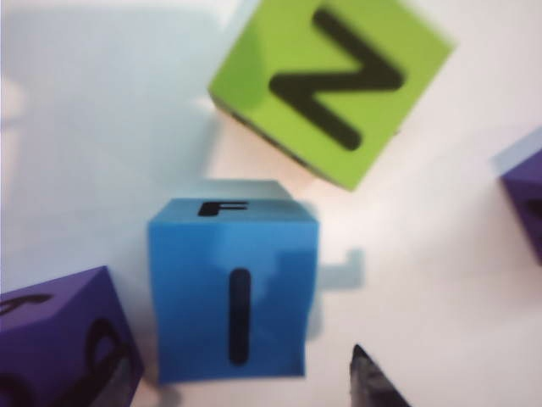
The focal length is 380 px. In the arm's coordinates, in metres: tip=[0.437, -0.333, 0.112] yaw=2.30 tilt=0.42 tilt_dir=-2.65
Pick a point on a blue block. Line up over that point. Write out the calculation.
Blue block: pixel (234, 262)
Where the gripper would land: (240, 321)
Gap right in the image ≈ -0.002 m
Gap up in the image ≈ 0.018 m
Image right, in the arm's axes = (cos(yaw), sin(yaw)) = (cos(2.30), sin(2.30)) = (-0.666, 0.746)
Image up, in the arm's axes = (-sin(yaw), cos(yaw)) = (-0.746, -0.666)
Move = gap right × image right + gap up × image up = -0.002 × (-0.666, 0.746) + 0.018 × (-0.746, -0.666) = (-0.012, -0.013) m
Target = tip + move = (0.437, -0.333) + (-0.012, -0.013) = (0.425, -0.346) m
Distance to move = √((-0.012)² + (-0.013)²) = 0.018 m
Lined up before moving (within 0.02 m)? 0.018 < 0.02, so yes
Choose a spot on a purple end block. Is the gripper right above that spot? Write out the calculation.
Purple end block: pixel (70, 355)
Where the gripper would land: (240, 321)
Gap right in the image ≈ -0.050 m
Gap up in the image ≈ -0.011 m
Image right, in the arm's axes = (cos(yaw), sin(yaw)) = (cos(2.30), sin(2.30)) = (-0.666, 0.746)
Image up, in the arm's axes = (-sin(yaw), cos(yaw)) = (-0.746, -0.666)
Move = gap right × image right + gap up × image up = -0.050 × (-0.666, 0.746) + (-0.011) × (-0.746, -0.666) = (0.042, -0.030) m
Target = tip + move = (0.437, -0.333) + (0.042, -0.030) = (0.479, -0.363) m
Distance to move = √(0.042² + (-0.030)²) = 0.052 m
Lined up (within 0.02 m)? 0.052 ≥ 0.02, so no
